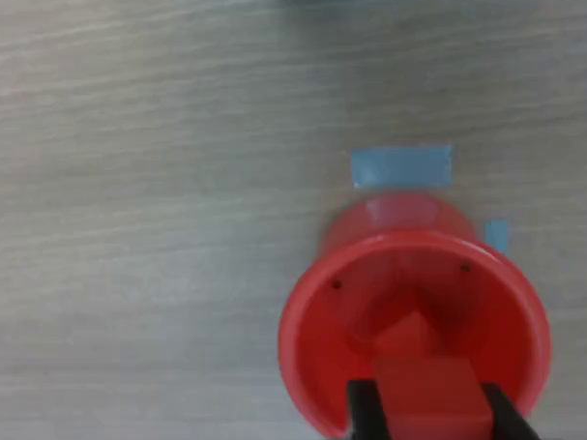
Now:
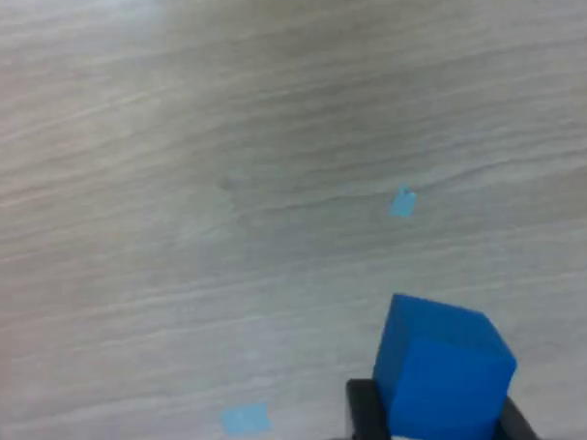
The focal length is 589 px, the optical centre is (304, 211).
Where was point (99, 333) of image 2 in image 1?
out of view
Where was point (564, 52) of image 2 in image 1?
out of view
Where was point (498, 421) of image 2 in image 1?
moved
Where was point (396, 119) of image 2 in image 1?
out of view
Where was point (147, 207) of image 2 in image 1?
out of view
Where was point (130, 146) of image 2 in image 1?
out of view
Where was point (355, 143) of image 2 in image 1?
out of view
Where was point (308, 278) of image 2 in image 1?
out of view
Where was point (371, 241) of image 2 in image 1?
out of view
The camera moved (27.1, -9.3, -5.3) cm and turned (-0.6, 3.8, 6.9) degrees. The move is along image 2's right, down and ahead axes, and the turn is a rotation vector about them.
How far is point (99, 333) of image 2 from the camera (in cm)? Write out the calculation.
In image 1: out of view, so can't triangulate
Depth by eye ≈ 32.1 cm
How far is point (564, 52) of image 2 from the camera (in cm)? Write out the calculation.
In image 1: out of view, so can't triangulate
Depth by eye ≈ 26.8 cm
